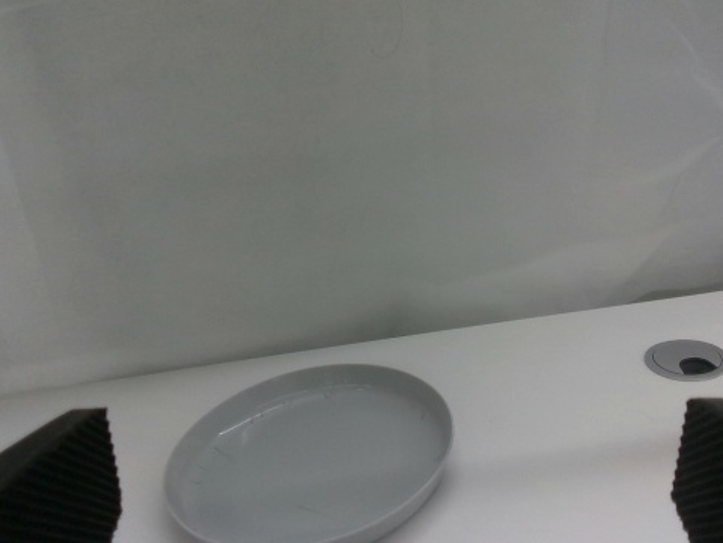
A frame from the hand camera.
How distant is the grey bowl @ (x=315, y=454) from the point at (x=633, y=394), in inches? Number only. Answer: 8.8
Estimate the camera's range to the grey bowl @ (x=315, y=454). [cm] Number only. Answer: 45.4
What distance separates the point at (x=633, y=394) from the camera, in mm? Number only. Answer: 473
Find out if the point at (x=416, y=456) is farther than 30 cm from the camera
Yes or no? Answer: yes
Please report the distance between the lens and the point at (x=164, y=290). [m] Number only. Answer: 0.593
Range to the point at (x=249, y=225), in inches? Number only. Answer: 22.8
